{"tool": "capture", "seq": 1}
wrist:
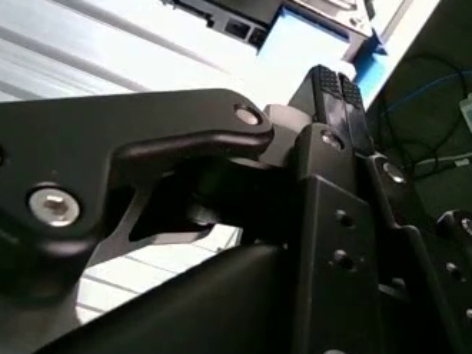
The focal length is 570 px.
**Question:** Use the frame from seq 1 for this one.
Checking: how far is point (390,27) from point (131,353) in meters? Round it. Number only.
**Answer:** 0.32

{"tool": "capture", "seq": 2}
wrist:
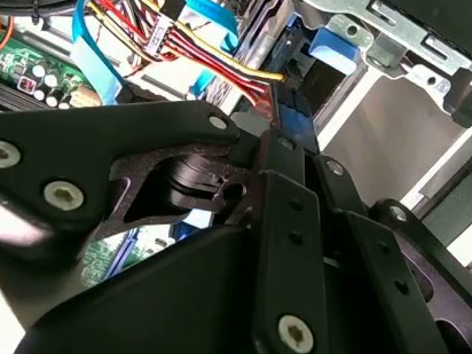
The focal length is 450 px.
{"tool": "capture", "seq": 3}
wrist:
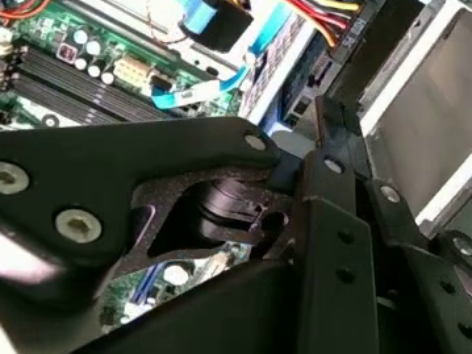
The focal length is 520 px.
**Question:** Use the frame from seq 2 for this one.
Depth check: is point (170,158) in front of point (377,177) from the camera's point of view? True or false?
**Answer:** True

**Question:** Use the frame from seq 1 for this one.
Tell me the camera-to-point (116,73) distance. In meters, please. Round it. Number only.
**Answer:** 0.38

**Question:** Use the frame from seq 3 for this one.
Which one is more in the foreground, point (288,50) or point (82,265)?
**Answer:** point (82,265)

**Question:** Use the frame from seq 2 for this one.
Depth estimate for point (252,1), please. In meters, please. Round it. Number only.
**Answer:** 0.25

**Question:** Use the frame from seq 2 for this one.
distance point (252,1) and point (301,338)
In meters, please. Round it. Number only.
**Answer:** 0.22

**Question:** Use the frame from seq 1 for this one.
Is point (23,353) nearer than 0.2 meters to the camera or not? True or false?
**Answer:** True

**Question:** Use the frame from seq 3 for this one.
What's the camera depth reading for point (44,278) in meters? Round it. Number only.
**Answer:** 0.07

